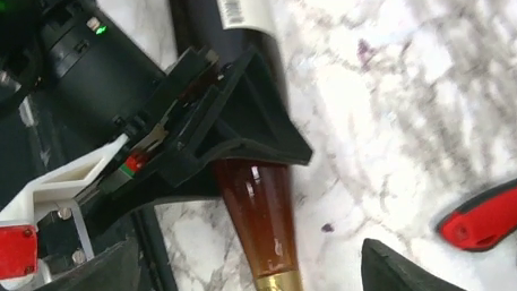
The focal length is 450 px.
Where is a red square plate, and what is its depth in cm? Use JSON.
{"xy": [6, 253], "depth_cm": 15.7}
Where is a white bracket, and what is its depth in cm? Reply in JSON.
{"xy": [70, 183], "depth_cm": 18.2}
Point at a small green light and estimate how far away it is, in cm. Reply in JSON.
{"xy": [103, 28], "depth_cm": 21.3}
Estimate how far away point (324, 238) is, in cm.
37.4
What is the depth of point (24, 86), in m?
0.211
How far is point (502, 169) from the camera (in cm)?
35.5
